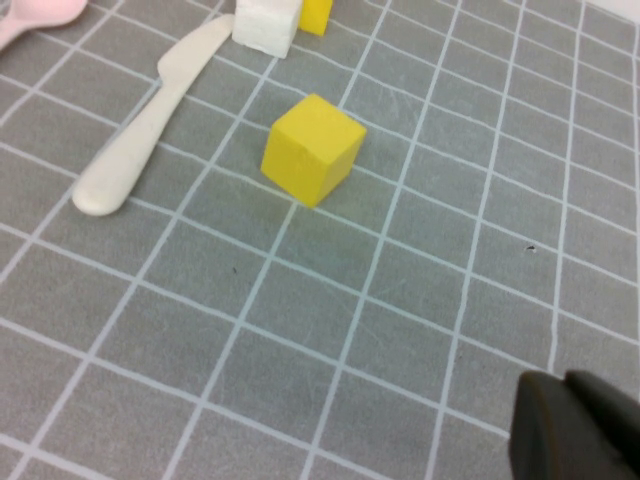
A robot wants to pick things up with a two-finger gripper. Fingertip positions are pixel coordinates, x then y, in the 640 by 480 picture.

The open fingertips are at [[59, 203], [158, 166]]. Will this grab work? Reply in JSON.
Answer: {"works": false, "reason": "slips"}

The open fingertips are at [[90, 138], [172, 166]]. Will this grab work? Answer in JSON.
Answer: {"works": true}

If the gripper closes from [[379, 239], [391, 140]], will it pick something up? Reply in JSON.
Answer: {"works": false, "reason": "misses"}

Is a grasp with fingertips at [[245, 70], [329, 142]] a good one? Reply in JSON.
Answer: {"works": false, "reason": "finger_hits_object"}

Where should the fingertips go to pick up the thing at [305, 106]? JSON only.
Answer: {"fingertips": [[265, 132], [352, 195]]}

